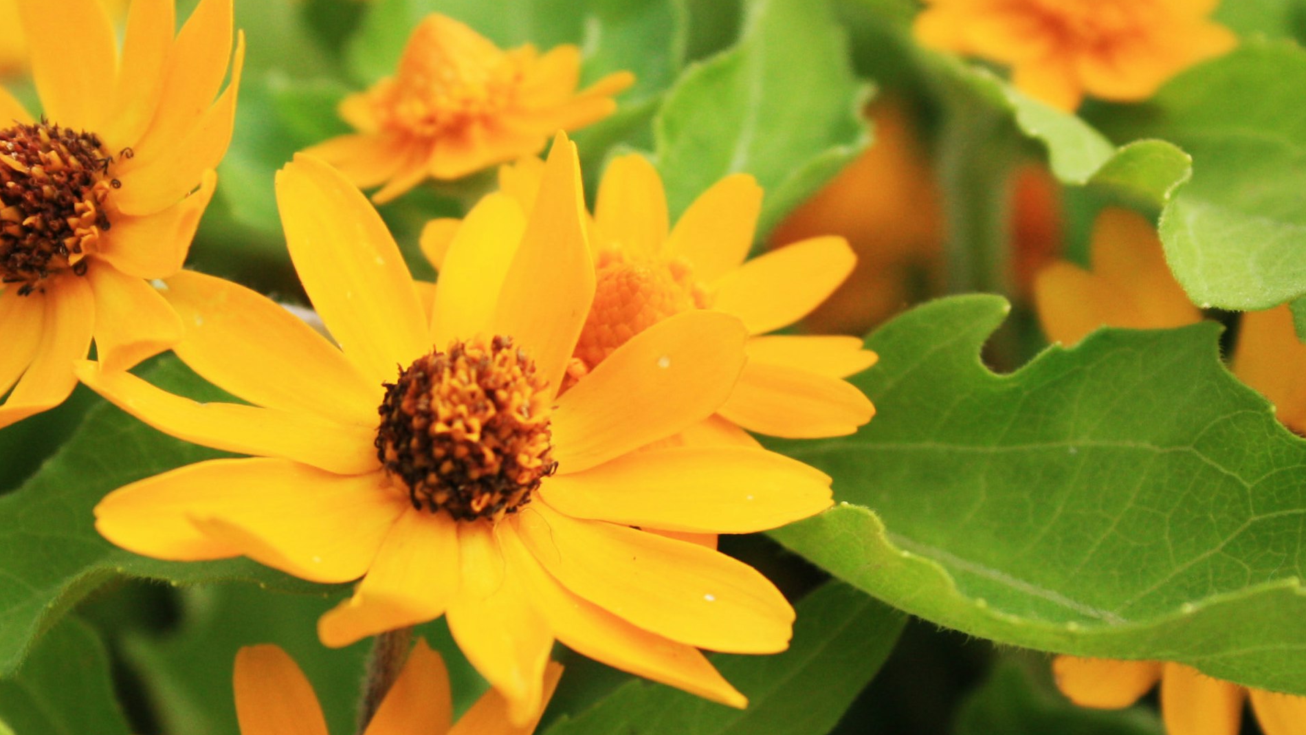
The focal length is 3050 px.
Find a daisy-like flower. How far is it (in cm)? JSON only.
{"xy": [471, 449], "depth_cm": 12.4}
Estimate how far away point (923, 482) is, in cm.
13.7
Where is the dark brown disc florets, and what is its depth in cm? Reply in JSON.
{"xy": [469, 430], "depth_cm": 12.4}
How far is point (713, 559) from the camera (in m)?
0.124
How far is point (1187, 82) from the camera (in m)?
0.152
